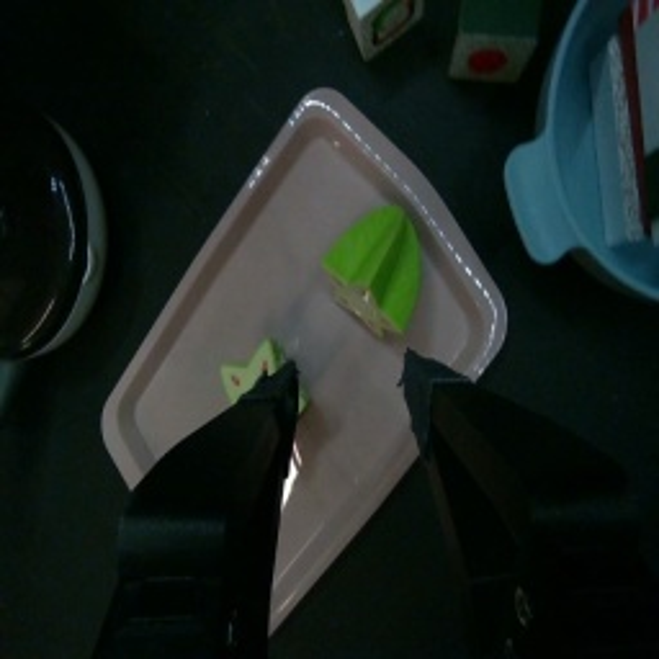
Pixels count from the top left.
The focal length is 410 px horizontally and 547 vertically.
How far is the pink board at pixel (x=191, y=387) to the larger green wedge at pixel (x=379, y=269)? 0.136 m
Which is closer to where the photo was taken from, the pink board at pixel (x=191, y=387) or the blue bowl at pixel (x=536, y=202)? The blue bowl
How far off is the larger green wedge at pixel (x=379, y=269) from whoever took this picture? 0.190 m
What is the distance between the camera and the spot at (x=305, y=248)? 0.238 m
hey which is further back, the spot at (x=176, y=114) or the spot at (x=230, y=472) The spot at (x=176, y=114)
What distance is the spot at (x=338, y=348) from the camera at? 0.236 m
